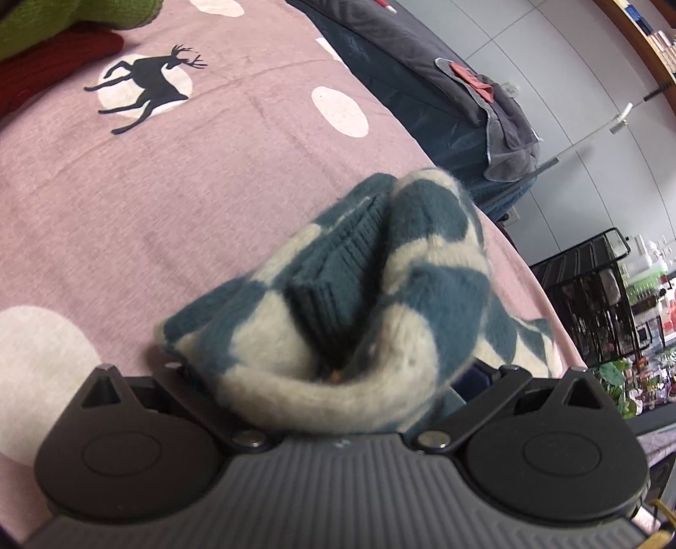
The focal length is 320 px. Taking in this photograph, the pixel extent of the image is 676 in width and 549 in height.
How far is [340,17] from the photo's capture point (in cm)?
63.6

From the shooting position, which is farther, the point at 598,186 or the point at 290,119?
the point at 598,186

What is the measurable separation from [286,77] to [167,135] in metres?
0.139

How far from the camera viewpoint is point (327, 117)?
242mm

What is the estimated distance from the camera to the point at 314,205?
192mm

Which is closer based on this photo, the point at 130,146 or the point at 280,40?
the point at 130,146

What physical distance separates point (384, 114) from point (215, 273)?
275mm

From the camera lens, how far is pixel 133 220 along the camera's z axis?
11.8 cm

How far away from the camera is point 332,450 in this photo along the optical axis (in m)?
0.057

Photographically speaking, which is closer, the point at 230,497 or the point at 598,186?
the point at 230,497

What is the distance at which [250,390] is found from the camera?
0.212 ft

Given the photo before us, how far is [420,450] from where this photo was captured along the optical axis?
0.057m

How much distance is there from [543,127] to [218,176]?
1331mm

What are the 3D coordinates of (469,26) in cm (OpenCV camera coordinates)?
(57.4, -107.7, 94.9)

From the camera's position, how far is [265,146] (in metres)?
0.186

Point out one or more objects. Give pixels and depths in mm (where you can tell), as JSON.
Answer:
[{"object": "pink bedspread", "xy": [169, 190], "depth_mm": 135}, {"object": "fuzzy teal-and-cream checkered knit garment", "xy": [358, 296]}, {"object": "dark quilt", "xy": [444, 85], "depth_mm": 581}, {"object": "black wire rack", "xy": [592, 296]}]

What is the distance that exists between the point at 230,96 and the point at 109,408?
20.1 centimetres

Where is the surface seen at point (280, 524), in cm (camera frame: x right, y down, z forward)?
(-0.9, 4.0, 3.7)
